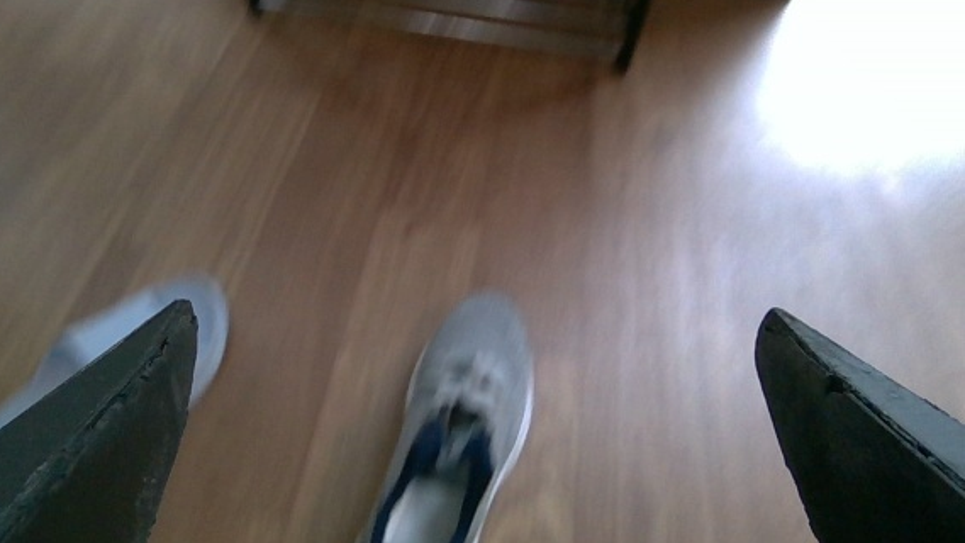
From the camera, how far is the floor sneaker at pixel 448,506 (millimetres)? Leave out the unit.

448

